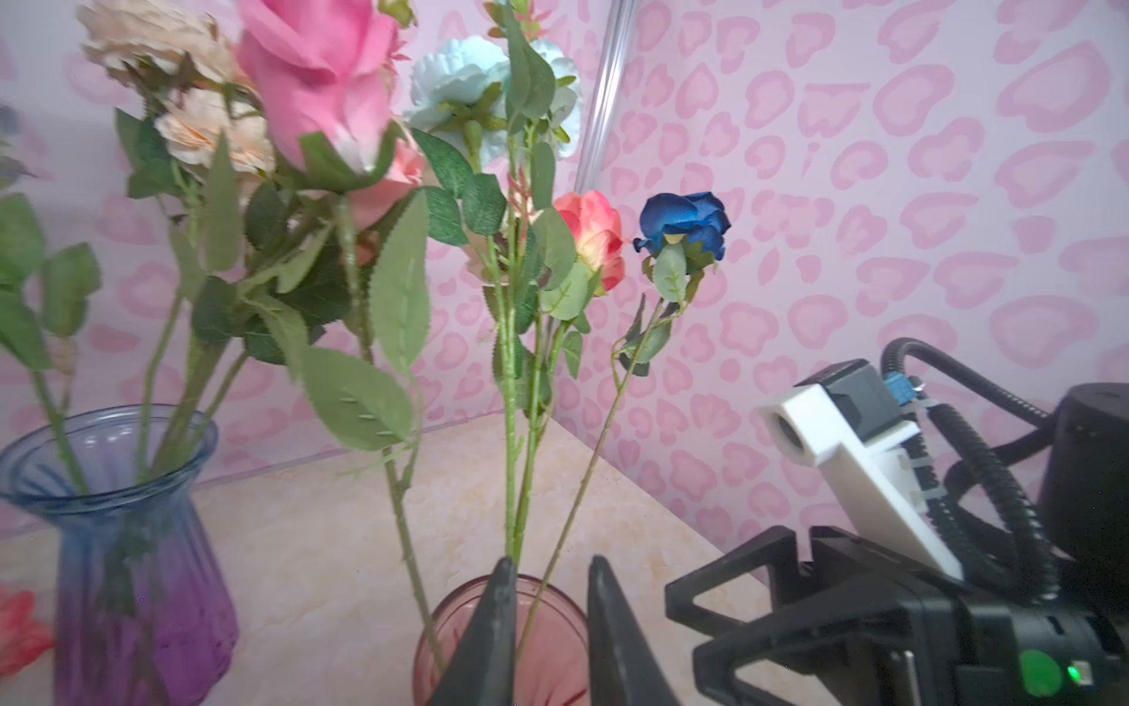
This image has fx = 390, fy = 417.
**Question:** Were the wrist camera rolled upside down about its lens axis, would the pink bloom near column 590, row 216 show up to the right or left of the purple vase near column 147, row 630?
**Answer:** left

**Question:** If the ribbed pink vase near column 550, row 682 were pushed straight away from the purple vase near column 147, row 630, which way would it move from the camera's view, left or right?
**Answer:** right

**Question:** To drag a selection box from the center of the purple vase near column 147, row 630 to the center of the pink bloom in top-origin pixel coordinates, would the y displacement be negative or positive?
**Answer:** negative

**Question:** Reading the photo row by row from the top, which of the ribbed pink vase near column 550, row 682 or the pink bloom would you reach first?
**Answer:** the pink bloom

